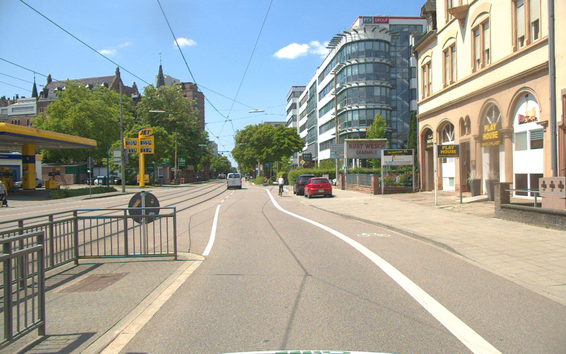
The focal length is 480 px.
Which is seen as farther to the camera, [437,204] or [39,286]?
[437,204]

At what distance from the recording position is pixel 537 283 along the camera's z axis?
6822 millimetres

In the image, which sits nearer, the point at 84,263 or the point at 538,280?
the point at 538,280

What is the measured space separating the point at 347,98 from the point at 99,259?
66.5 metres

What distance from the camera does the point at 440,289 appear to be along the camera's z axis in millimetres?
6391

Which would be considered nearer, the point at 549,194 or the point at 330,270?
the point at 330,270

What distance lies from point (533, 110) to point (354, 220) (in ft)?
27.7

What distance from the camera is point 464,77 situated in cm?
2426

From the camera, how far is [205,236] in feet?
39.2

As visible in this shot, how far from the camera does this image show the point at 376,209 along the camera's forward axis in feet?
63.4

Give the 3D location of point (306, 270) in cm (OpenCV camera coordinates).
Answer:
(30, 145, 752)

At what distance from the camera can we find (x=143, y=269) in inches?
304

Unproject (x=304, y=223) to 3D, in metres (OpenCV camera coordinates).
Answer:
(0.54, 1.51, 15.32)

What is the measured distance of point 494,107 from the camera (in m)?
21.6

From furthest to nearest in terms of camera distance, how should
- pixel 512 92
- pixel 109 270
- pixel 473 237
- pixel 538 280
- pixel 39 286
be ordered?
pixel 512 92 → pixel 473 237 → pixel 109 270 → pixel 538 280 → pixel 39 286

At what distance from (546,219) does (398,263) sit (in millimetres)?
6058

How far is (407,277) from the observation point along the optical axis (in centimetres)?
708

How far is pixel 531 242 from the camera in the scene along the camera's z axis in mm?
9793

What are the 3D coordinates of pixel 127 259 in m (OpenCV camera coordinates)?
(-2.92, 1.48, 8.66)

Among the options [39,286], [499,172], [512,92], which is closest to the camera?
[39,286]

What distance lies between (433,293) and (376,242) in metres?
4.68

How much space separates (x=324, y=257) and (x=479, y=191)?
15.8m

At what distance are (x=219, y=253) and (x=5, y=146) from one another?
56.7 m
